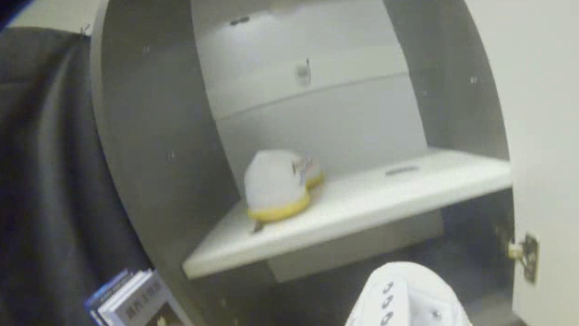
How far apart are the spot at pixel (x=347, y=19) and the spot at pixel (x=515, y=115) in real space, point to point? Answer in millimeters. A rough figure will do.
Just about 391 millimeters.
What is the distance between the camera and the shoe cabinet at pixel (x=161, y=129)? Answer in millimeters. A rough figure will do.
Close to 330 millimeters.
